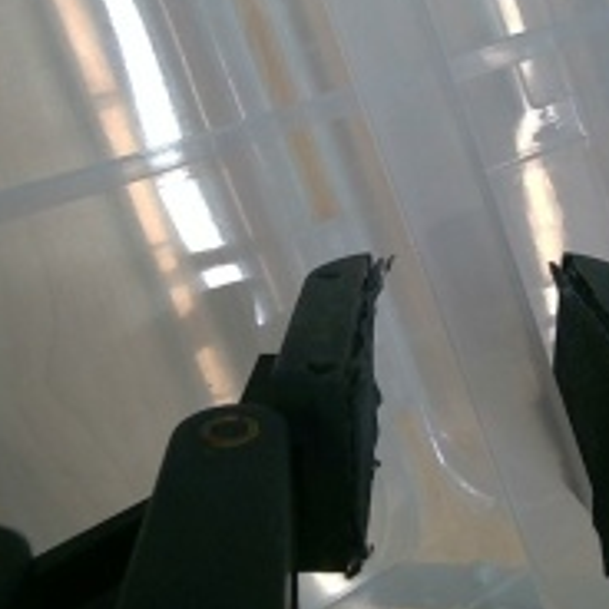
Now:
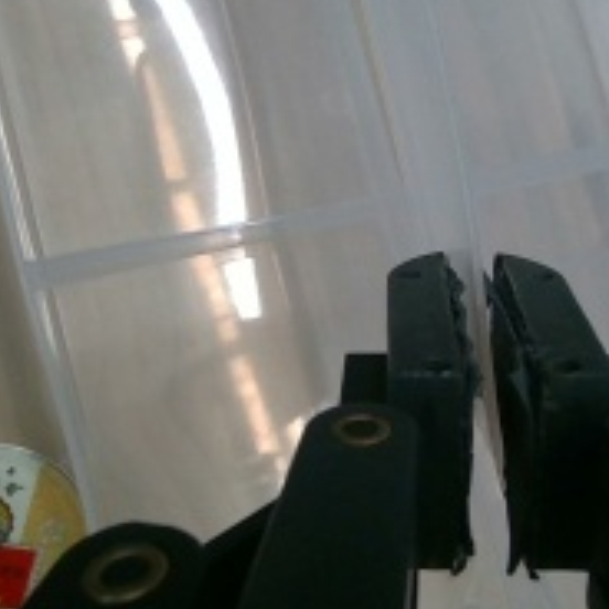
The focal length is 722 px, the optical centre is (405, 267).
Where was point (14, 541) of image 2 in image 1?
out of view
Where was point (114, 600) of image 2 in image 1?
on the gripper
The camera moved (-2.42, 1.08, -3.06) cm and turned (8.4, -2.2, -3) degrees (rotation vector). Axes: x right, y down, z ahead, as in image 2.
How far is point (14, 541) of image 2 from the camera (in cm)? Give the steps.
Match in image 1: out of view, so can't triangulate
Depth by eye ≈ 22.2 cm
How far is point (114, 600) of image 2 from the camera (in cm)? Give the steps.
Match in image 1: it moves with the camera, so can't triangulate
Depth by eye ≈ 5.3 cm
